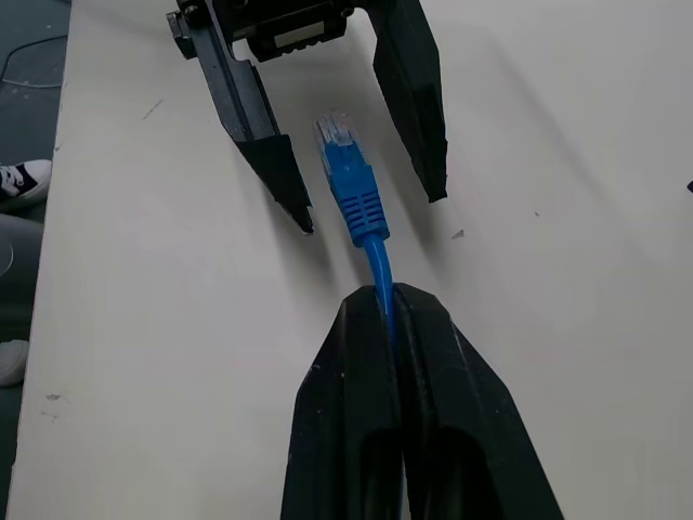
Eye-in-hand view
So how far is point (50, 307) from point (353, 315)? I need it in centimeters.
Looks like 14 centimeters.

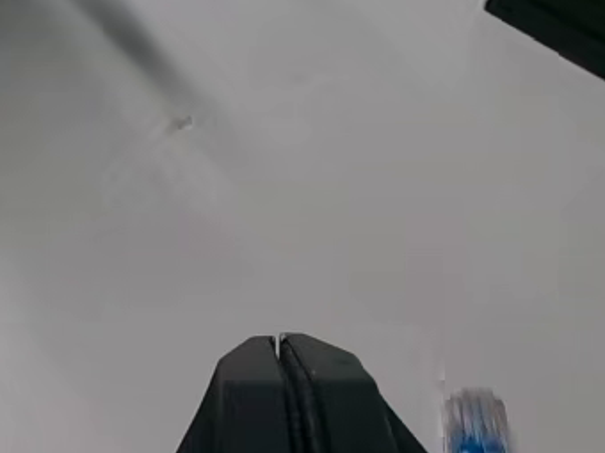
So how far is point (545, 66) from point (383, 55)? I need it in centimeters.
Looks like 5 centimeters.

